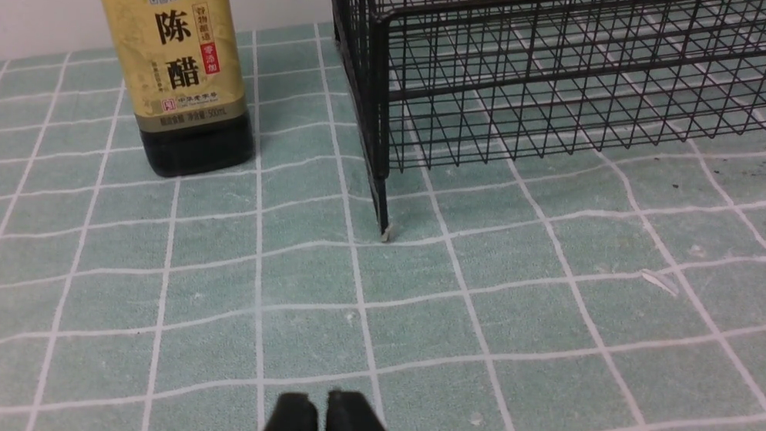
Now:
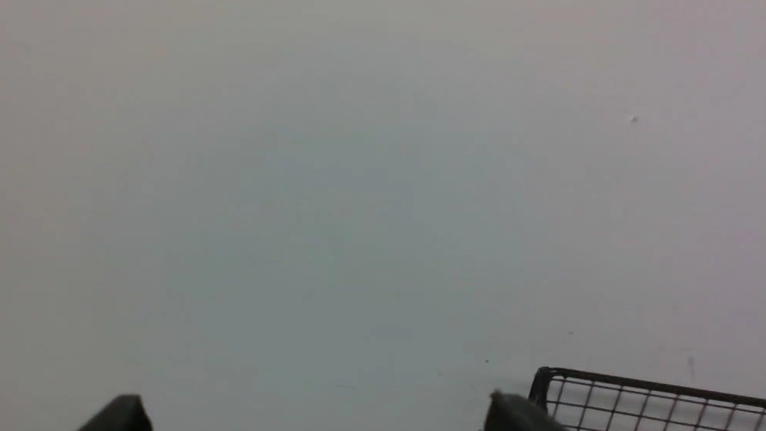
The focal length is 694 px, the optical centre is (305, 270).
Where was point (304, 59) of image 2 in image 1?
out of view
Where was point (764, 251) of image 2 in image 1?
out of view
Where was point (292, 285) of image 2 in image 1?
out of view
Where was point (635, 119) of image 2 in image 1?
out of view
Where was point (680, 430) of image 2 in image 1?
out of view
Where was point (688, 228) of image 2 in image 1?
out of view
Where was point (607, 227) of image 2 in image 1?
out of view
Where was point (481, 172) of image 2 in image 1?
out of view
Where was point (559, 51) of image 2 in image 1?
out of view
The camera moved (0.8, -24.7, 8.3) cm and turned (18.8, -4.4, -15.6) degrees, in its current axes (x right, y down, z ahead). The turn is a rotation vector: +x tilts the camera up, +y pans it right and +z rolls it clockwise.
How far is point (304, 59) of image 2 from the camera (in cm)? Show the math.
Same point in image 1: out of view, so can't triangulate
Depth ≈ 32.3 cm
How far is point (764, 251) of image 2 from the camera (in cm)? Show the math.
Same point in image 1: out of view, so can't triangulate
Depth ≈ 33.4 cm
